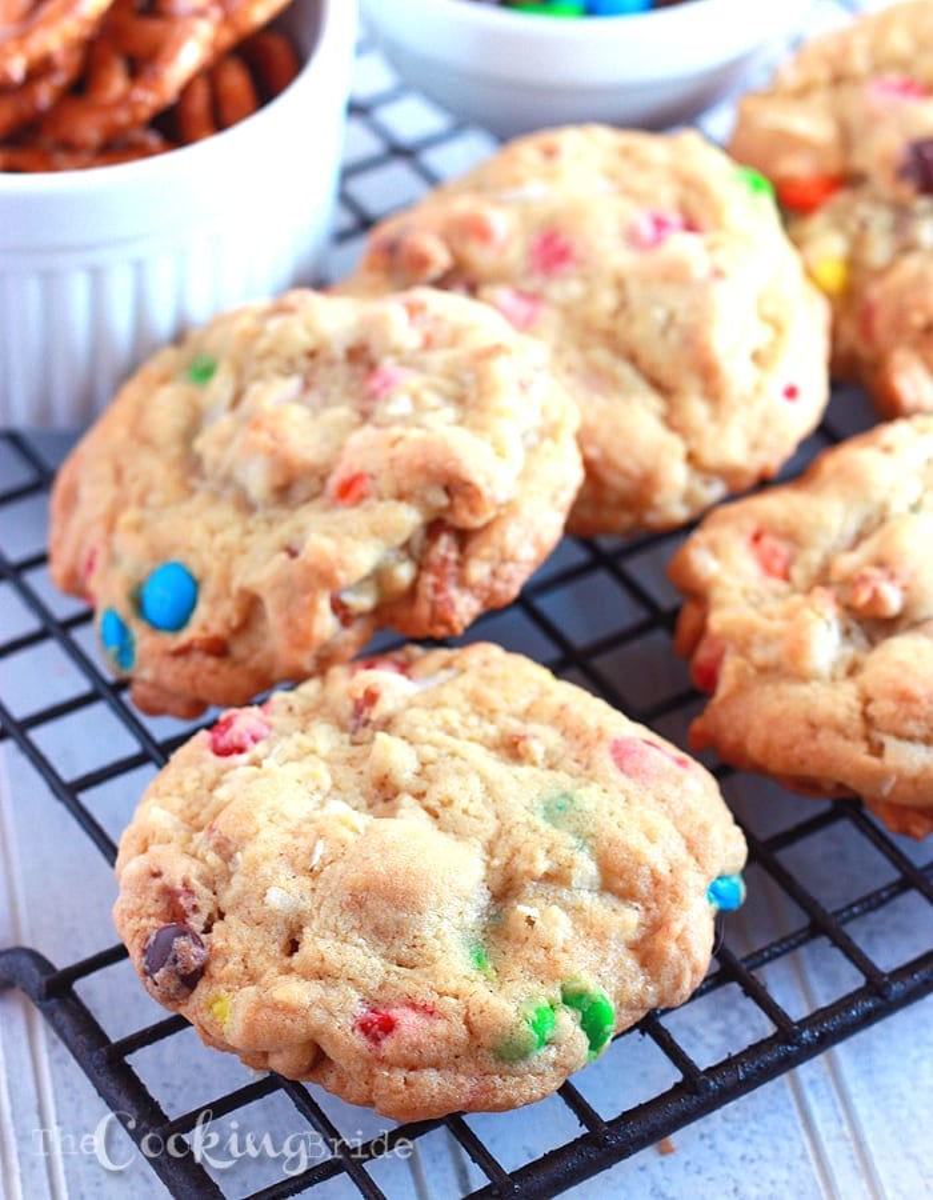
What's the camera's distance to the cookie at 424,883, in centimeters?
34.3 cm.
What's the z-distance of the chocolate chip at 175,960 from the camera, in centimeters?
34.5 cm.
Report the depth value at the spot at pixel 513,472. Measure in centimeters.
38.0 cm.
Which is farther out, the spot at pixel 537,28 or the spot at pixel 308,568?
The spot at pixel 537,28.
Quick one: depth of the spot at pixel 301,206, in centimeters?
44.2 cm.
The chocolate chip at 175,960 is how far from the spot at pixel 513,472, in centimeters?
8.9 cm.
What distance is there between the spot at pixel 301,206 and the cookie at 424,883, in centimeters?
14.6 cm.
